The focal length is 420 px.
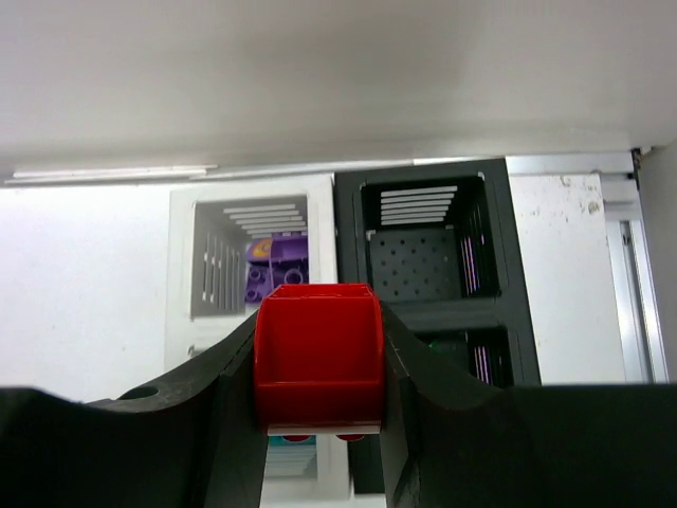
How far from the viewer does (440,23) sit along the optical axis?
255 millimetres

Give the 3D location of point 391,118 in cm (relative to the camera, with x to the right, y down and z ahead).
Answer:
(4.4, -11.9, 35.9)

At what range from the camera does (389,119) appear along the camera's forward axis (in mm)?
361

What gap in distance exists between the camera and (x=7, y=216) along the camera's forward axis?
16.88 inches

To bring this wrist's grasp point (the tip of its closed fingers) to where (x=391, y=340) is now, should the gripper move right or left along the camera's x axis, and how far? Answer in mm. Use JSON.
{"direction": "right", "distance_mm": 18}

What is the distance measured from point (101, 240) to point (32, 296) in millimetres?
85

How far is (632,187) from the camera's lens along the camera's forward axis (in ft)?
1.30

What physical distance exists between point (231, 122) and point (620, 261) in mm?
378

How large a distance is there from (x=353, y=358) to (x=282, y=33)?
236 millimetres

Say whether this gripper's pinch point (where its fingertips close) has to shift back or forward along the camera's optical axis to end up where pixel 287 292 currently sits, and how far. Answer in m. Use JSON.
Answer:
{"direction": "back", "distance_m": 0.020}

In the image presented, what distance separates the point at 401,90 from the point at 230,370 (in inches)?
11.40

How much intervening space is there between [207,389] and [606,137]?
0.43 m

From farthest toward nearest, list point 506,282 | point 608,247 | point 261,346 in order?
point 608,247
point 506,282
point 261,346

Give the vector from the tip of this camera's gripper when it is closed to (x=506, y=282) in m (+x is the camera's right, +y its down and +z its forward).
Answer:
(0.100, -0.005, 0.091)

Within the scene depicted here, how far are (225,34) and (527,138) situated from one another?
0.27 m

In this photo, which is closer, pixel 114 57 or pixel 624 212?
pixel 114 57

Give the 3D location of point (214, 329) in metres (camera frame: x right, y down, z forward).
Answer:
(-0.076, 0.043, 0.249)

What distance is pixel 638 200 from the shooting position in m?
0.39

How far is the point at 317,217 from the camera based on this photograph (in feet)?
0.85

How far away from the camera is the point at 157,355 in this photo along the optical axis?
1.251 ft

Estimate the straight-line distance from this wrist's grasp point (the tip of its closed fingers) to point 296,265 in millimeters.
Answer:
147

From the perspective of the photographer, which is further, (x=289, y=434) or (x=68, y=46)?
(x=68, y=46)

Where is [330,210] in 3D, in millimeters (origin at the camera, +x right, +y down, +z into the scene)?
(-6, -29, 259)

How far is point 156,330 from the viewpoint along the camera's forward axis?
38.6 centimetres

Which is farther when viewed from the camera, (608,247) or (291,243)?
(608,247)

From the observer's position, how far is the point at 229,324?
0.816 feet

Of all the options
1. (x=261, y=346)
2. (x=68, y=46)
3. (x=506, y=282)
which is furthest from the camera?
(x=68, y=46)
